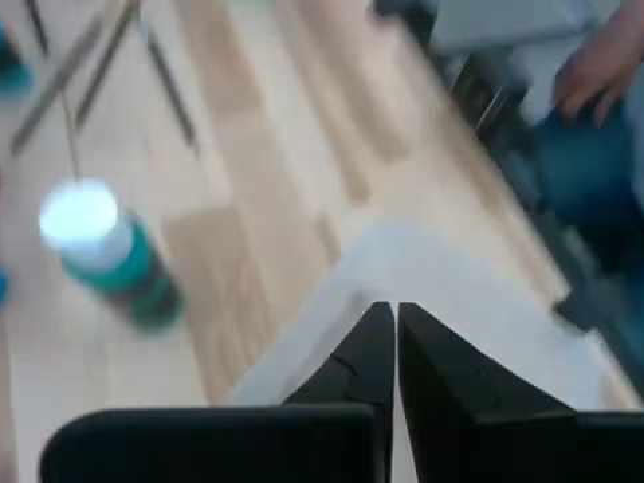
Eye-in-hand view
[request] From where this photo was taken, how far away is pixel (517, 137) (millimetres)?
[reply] Around 293mm.
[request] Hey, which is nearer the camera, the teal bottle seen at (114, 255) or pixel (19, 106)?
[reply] Closer: the teal bottle seen at (114, 255)
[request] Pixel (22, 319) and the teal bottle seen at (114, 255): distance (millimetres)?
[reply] I get 113mm.
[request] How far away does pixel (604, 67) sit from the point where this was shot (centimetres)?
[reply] 55.4cm.
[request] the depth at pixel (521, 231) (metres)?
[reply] Somewhere near 0.290m.
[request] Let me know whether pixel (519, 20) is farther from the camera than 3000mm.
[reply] no
